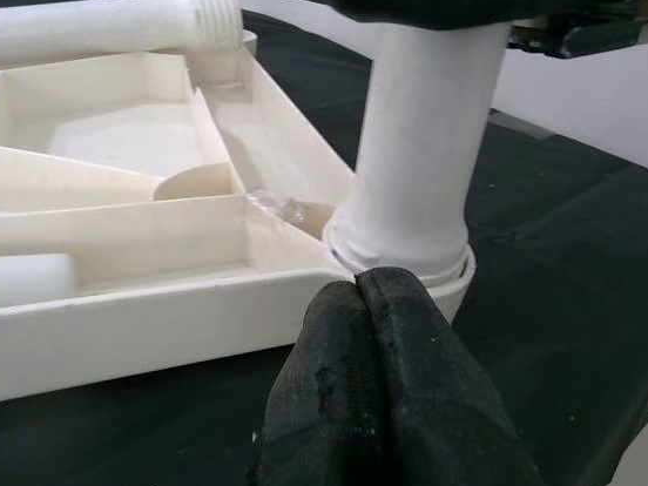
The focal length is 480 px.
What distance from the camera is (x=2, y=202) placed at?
230 mm

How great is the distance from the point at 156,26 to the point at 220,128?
0.10 meters

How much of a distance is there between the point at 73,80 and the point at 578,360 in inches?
13.74

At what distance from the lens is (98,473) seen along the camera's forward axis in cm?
14.4

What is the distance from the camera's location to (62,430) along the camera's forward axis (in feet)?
0.50

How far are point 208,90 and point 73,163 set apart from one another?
0.654ft

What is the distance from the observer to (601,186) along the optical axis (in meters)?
0.34

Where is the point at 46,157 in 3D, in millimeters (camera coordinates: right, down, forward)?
(-122, -37, 212)

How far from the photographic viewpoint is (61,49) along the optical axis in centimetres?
33.8

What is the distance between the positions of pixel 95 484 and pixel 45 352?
41mm

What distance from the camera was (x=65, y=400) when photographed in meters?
0.16

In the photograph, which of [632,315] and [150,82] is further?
[150,82]

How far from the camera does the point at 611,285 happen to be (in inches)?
9.55

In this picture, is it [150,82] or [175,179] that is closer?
[175,179]

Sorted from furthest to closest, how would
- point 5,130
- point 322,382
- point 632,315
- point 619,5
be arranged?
1. point 5,130
2. point 632,315
3. point 619,5
4. point 322,382

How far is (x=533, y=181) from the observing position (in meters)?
0.34

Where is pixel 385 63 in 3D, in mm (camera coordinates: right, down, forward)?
(18, -52, 140)

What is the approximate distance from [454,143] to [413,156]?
13mm

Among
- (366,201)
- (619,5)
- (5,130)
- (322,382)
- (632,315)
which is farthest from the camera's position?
(5,130)

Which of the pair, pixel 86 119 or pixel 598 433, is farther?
pixel 86 119

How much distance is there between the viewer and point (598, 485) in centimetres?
16.1

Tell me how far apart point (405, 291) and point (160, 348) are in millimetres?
107

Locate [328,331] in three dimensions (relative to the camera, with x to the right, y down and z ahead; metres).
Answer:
(0.001, 0.013, 0.072)
